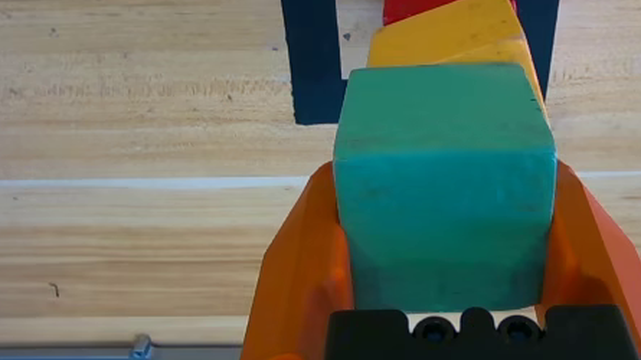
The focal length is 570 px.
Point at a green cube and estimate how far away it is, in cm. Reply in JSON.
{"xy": [444, 149], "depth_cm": 10.2}
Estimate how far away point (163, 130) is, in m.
0.24
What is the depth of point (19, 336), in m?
0.31
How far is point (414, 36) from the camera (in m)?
0.15
